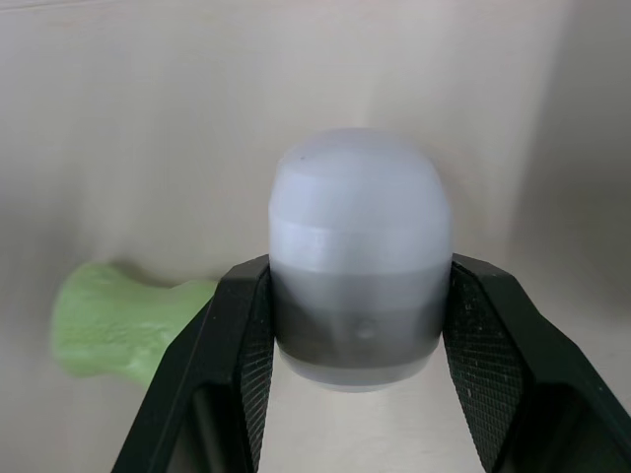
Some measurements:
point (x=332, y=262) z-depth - 2.9 inches
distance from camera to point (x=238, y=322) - 2.6 inches
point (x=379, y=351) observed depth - 3.1 inches
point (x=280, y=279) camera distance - 3.2 inches
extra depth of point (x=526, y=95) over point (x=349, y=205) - 1.5 inches
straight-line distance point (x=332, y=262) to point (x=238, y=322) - 0.8 inches
